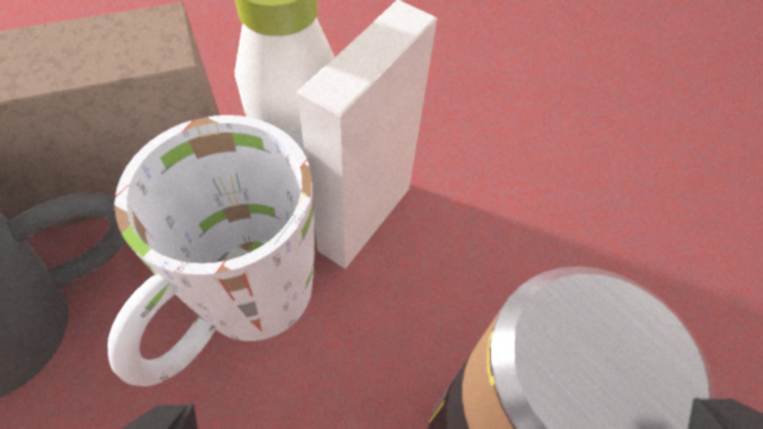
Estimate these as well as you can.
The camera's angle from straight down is 32°.
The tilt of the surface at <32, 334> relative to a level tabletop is 83°.
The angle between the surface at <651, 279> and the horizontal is 0°.
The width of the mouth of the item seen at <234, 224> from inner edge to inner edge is 0.063 m.
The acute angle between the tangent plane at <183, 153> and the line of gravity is 2°.
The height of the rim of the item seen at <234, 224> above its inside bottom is 0.089 m.
